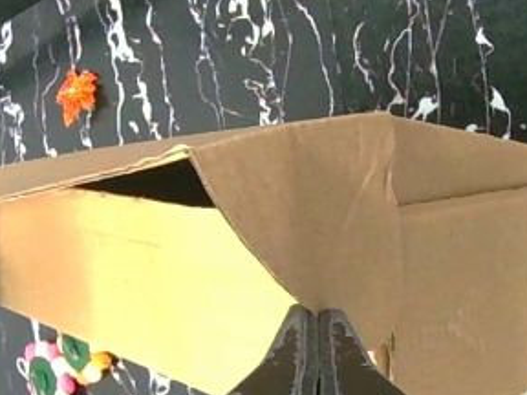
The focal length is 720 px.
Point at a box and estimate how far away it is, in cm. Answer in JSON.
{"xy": [487, 260], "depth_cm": 20.6}
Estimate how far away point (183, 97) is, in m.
0.504
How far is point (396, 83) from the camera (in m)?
0.402
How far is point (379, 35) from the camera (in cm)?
40.5
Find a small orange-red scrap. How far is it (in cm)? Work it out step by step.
Location: (81, 90)
Edge pixels: (74, 122), (79, 69)
Size in pixels = sqrt((79 - 74)^2 + (122 - 69)^2) = 53 px
Physical size: about 4.2 cm
Distance from the camera = focal length * physical size / size in pixels = 720 * 4.2 / 53 = 57.1 cm
